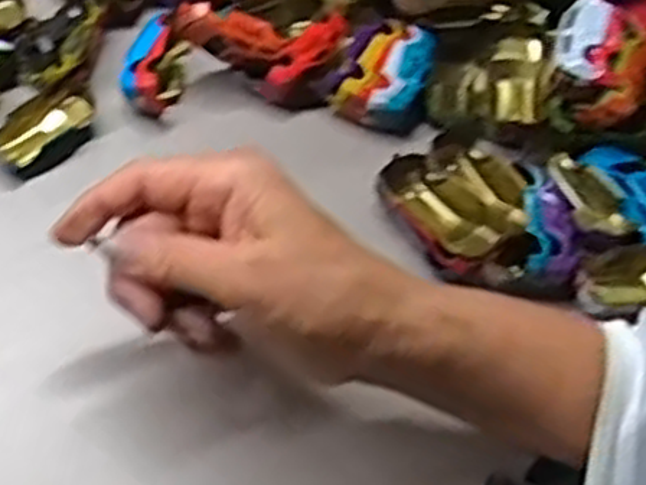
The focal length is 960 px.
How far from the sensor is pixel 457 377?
0.385 meters

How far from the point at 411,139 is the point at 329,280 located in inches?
7.92

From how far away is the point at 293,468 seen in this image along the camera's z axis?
0.437 metres

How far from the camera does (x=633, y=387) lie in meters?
0.394

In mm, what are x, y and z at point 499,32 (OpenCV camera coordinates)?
(90, -114, 556)

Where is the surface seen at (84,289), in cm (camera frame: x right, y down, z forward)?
(-11.5, 2.4, 46.0)

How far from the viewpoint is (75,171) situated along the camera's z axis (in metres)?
0.489

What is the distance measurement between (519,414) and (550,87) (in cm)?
20.2

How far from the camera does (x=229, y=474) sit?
0.432 meters

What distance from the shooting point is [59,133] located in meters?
0.499

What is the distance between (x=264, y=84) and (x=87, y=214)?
180 millimetres

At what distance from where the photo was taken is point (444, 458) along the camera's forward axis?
446 millimetres

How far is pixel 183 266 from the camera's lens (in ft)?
1.199

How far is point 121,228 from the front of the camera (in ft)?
1.272

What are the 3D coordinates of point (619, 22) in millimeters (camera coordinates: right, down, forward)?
(140, -111, 528)

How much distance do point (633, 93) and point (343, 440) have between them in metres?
0.220
